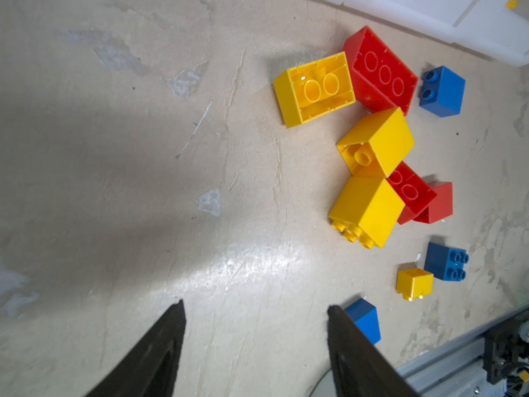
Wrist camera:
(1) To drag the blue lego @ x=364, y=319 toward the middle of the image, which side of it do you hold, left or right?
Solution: left
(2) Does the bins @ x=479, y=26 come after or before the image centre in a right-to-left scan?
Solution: before
